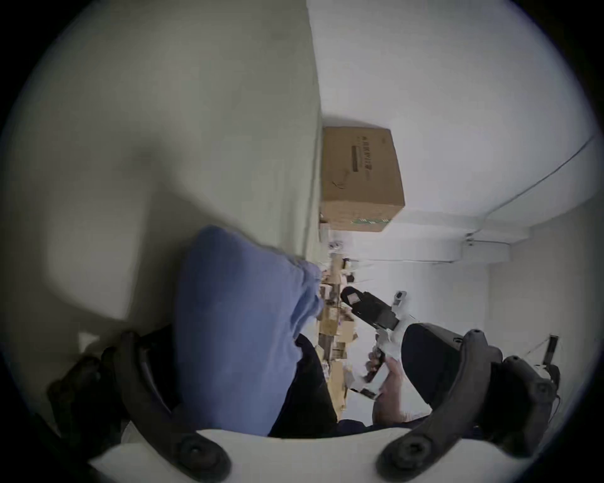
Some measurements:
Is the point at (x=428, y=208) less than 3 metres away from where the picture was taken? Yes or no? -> yes
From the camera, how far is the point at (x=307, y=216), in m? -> 0.436 metres
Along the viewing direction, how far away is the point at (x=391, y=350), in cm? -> 28.8 centimetres
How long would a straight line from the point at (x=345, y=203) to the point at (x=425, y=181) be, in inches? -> 48.2 inches
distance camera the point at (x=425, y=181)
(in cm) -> 147.4 centimetres
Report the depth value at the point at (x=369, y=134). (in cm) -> 101.5 centimetres
